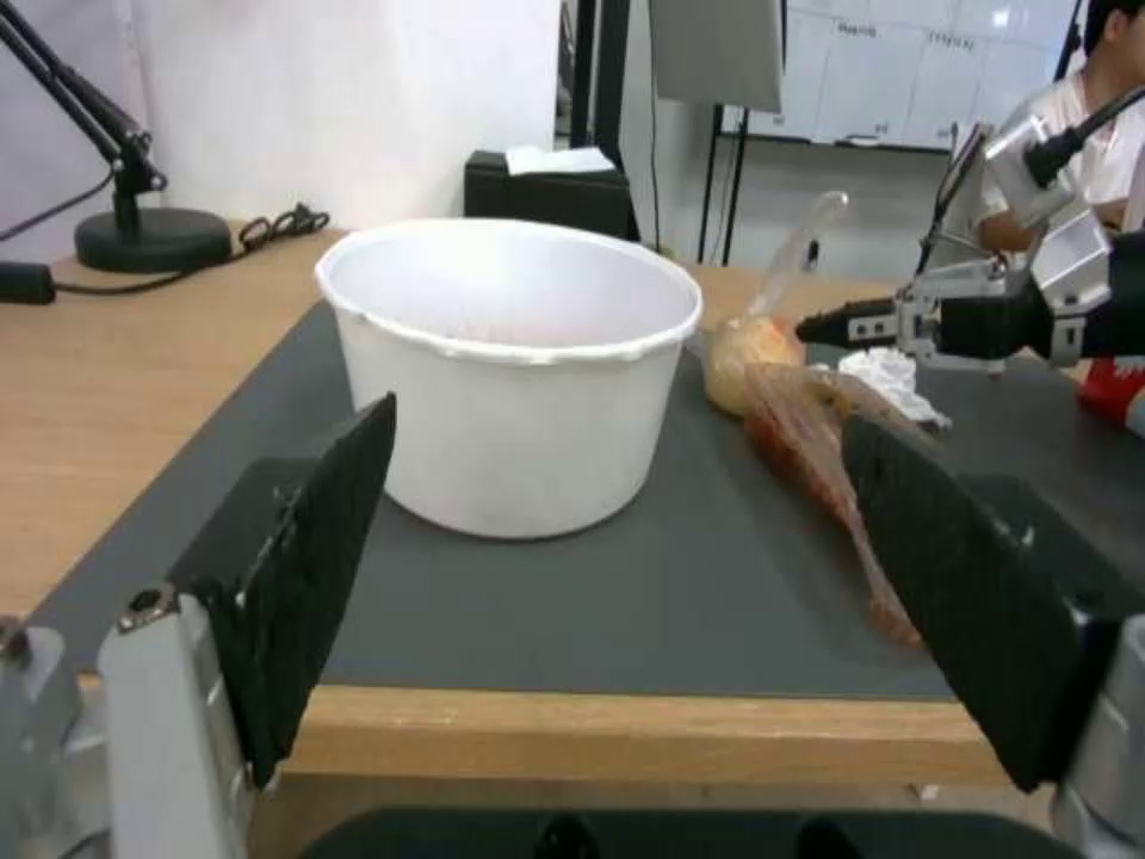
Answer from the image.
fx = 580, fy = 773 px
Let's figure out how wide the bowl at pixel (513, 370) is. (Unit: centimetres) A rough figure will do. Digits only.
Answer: 18
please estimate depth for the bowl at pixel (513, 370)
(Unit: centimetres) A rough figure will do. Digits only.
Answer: 27
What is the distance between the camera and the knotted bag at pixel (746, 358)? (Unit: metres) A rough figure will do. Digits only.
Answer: 0.45
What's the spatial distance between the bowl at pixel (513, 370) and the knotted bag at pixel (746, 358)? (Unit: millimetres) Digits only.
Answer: 241
